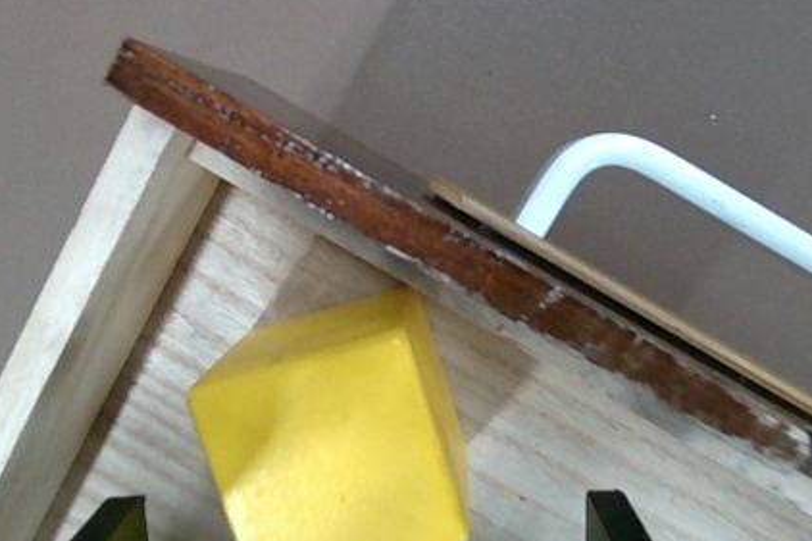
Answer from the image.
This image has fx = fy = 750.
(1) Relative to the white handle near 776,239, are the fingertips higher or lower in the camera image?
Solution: Lower.
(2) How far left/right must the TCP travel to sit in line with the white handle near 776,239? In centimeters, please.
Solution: 8.9 centimeters right.
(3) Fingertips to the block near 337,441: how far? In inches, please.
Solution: Approximately 0.9 inches.
